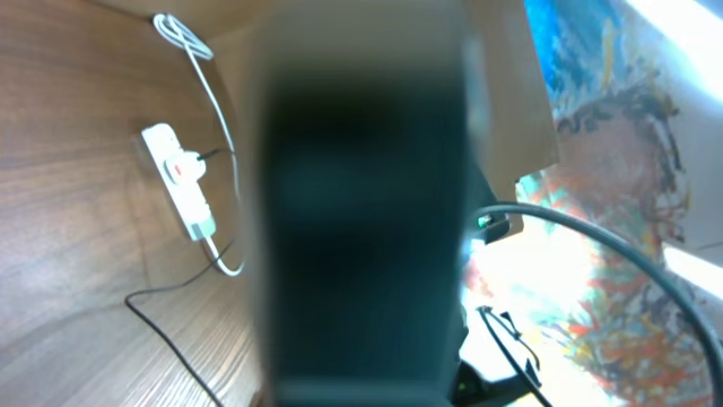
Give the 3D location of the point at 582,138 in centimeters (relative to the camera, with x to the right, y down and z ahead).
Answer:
(150.4, -45.1, 248.1)

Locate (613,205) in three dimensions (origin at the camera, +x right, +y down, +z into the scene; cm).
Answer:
(177.2, 0.5, 255.2)

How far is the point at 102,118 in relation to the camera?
51.6cm

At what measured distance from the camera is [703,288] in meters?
2.56

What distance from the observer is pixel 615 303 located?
2.73 m

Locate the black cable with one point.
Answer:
[148,321]

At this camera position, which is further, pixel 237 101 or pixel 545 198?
pixel 545 198

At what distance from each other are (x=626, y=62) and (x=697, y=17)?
446 mm

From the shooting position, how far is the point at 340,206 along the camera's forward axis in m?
0.06

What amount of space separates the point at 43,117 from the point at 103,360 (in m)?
0.29

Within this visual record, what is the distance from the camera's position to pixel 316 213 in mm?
59

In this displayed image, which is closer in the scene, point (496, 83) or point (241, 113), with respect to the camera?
point (496, 83)

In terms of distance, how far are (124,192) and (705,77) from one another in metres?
3.11

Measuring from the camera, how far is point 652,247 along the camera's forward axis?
2.59 m

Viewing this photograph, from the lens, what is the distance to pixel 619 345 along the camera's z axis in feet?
9.22

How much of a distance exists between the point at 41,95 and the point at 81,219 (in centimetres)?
15.7

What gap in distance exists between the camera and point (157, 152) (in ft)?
1.95

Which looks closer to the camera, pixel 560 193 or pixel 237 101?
pixel 237 101
